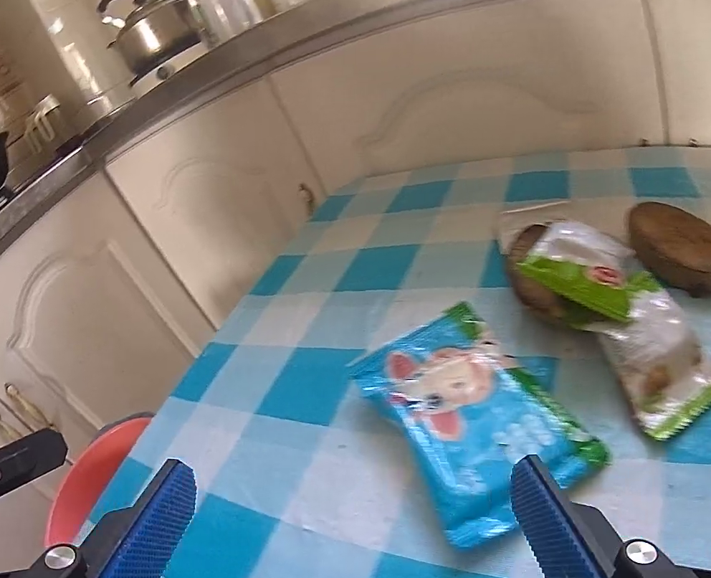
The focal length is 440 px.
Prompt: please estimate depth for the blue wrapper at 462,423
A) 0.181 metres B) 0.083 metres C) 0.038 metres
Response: A) 0.181 metres

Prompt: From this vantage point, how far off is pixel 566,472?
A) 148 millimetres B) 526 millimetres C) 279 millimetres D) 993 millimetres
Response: A) 148 millimetres

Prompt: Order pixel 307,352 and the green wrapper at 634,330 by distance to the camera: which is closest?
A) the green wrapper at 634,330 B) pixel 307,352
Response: A) the green wrapper at 634,330

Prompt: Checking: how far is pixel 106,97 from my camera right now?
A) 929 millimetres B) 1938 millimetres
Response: A) 929 millimetres

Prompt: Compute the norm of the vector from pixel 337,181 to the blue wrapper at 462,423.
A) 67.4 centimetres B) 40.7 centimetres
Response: B) 40.7 centimetres

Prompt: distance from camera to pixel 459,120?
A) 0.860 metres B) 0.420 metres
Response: B) 0.420 metres

